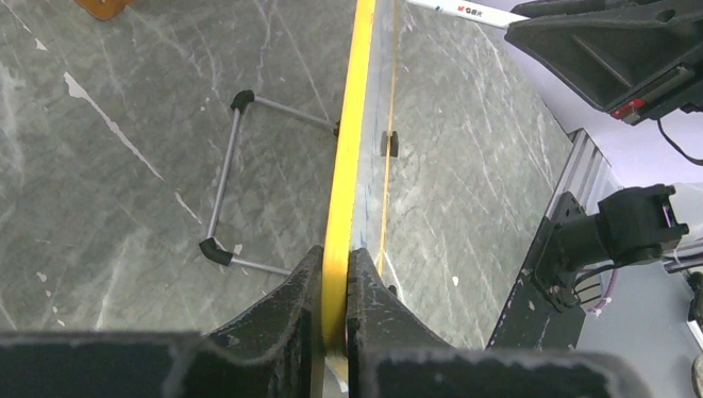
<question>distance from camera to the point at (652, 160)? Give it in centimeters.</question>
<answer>~78.1 cm</answer>
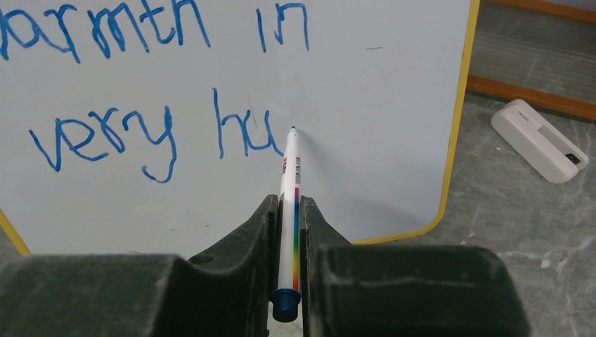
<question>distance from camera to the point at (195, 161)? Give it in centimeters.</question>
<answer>~21.9 cm</answer>
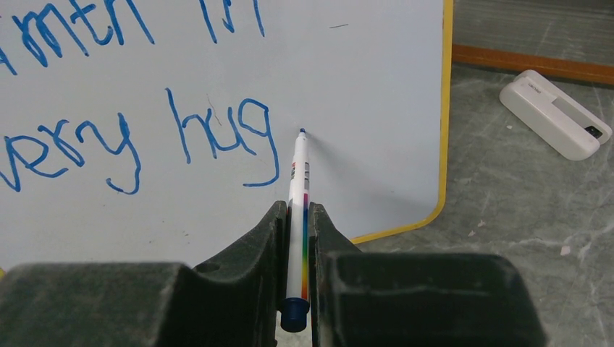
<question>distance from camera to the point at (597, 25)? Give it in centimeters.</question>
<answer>~38.2 cm</answer>
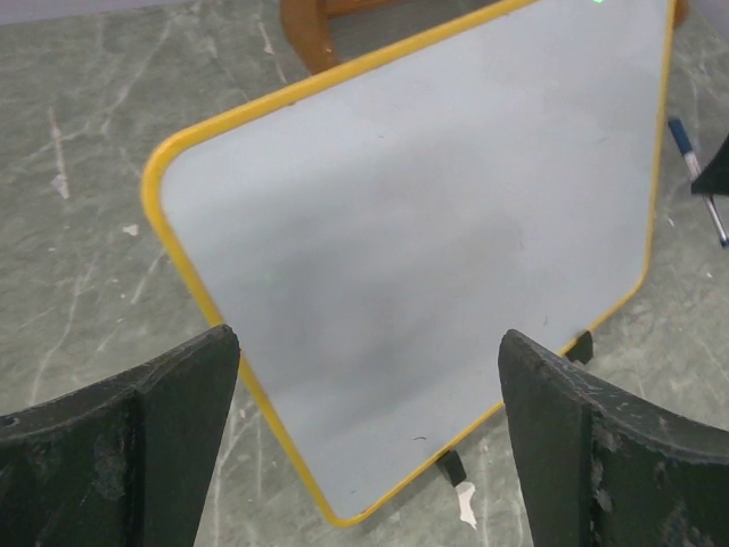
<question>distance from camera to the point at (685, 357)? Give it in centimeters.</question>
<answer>~44.8 cm</answer>
